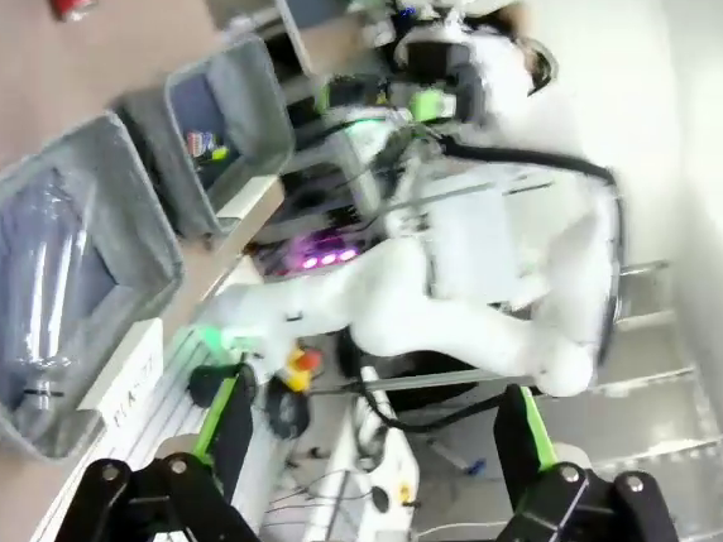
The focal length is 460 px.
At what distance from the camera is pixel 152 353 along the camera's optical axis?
1.506 feet

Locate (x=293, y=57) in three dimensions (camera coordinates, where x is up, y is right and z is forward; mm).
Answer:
(857, -265, 1689)

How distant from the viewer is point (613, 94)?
2612 millimetres

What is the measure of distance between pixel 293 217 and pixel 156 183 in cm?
149.6

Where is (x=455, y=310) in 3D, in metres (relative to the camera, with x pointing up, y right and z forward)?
(-0.062, 0.150, 0.719)

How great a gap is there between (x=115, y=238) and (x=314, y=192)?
5.464 feet

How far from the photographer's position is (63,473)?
374mm

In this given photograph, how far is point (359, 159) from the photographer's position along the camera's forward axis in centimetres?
174.1

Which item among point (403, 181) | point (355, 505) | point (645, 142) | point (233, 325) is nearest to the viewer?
point (233, 325)

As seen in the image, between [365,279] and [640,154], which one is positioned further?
[640,154]

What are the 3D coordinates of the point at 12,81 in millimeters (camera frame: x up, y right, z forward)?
(215, -385, 371)

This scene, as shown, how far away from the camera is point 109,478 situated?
0.279ft

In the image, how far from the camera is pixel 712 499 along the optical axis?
5.640ft

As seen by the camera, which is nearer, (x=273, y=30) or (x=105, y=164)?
(x=105, y=164)

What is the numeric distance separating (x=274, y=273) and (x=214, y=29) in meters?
1.54

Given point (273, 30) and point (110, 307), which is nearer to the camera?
point (110, 307)

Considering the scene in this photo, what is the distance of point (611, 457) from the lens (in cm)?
223.0

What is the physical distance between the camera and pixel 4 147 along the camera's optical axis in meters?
0.37

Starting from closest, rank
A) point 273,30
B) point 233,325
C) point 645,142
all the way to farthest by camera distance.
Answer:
point 233,325, point 273,30, point 645,142

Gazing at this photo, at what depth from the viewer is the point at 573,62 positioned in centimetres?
260.1

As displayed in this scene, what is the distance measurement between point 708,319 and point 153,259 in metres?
3.11

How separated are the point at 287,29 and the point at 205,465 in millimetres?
1706

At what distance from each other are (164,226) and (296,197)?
166.9 cm
